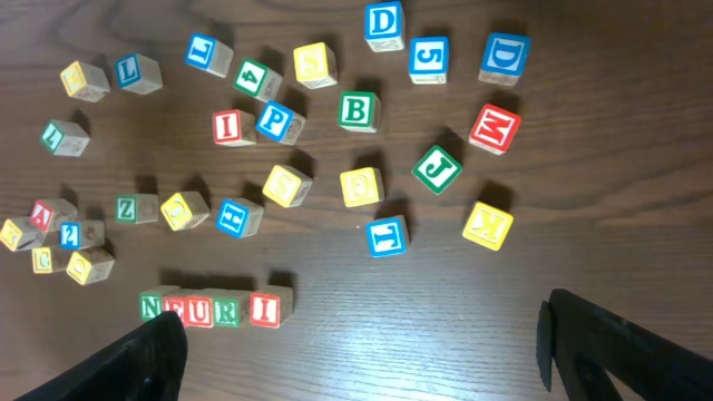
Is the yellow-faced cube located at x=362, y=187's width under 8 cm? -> Yes
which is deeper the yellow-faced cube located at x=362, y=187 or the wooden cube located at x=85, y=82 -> wooden cube
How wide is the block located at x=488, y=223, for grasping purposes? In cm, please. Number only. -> 3.1
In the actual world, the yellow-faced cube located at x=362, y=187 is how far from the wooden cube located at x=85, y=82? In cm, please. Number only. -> 33.5
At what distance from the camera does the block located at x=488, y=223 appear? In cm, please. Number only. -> 28.3
